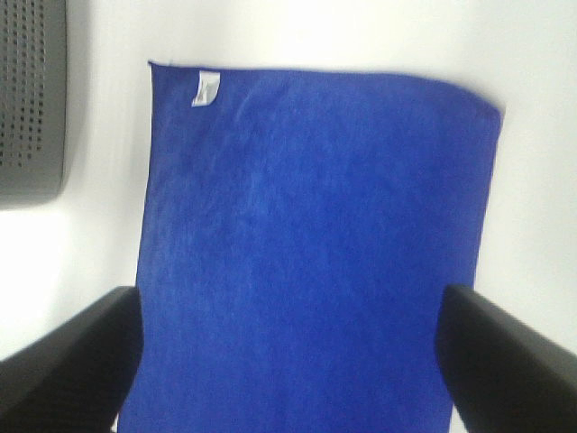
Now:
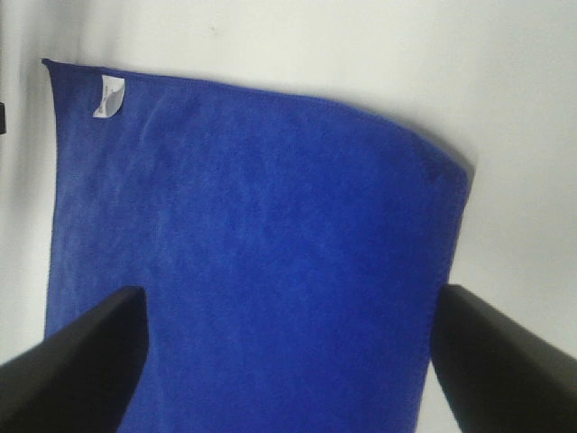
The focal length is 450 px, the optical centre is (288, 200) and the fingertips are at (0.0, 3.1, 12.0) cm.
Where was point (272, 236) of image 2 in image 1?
[353, 179]
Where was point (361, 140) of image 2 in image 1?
[423, 98]
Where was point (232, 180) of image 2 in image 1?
[317, 142]
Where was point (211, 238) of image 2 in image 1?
[300, 188]
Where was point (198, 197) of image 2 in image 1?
[288, 157]
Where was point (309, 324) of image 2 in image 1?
[386, 237]
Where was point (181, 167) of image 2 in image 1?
[272, 137]
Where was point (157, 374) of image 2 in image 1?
[252, 304]
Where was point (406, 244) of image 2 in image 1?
[459, 168]
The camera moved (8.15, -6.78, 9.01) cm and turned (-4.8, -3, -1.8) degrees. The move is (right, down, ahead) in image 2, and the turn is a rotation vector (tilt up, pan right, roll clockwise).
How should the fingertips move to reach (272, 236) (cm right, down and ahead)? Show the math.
Match in image 1: (353, 179)
Lens distortion: small
Corrected for the turn = (353, 179) rotated by (4.8, 3, 1.8) degrees = (379, 143)
Disparity in x = 379 - 272 = 107 px
Pixels from centre = 379 - 288 = 91 px
Depth = (focal length * move right - pixels from centre * move ahead) / disparity = (450 * 8.15 - 91 * 9.01) / 107 = (3667.5 - 819.91) / 107 = 2847.59 / 107 = 26.6 cm
Right of the camera = (x - centre x) * depth / focal length = (272 - 288) * 26.6 / 450 = -0.9 cm
Down from the camera = (y - centre y) * depth / focal length = (236 - 200) * 26.6 / 450 = 2.1 cm
Offset = (right, down, depth) - fingertips = (-0.9, 2.1, 26.6) - (0.0, 3.1, 12.0) = (-0.9, -1.0, 14.6) cm
Is that point where the fingertips would close? no
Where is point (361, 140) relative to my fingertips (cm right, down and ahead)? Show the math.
Match in image 1: (423, 98)
Lens distortion: small
Corrected for the turn = (423, 98) rotated by (4.8, 3, 1.8) degrees = (456, 60)
Disparity in x = 456 - 361 = 95 px
Pixels from centre = 456 - 288 = 168 px
Depth = (focal length * move right - pixels from centre * move ahead) / disparity = (450 * 8.15 - 168 * 9.01) / 95 = (3667.5 - 1513.68) / 95 = 2153.82 / 95 = 22.7 cm
Right of the camera = (x - centre x) * depth / focal length = (361 - 288) * 22.7 / 450 = 3.7 cm
Down from the camera = (y - centre y) * depth / focal length = (140 - 200) * 22.7 / 450 = -3.0 cm
Offset = (right, down, depth) - fingertips = (3.7, -3.0, 22.7) - (0.0, 3.1, 12.0) = (3.7, -6.1, 10.7) cm
Is that point where the fingertips would close? no
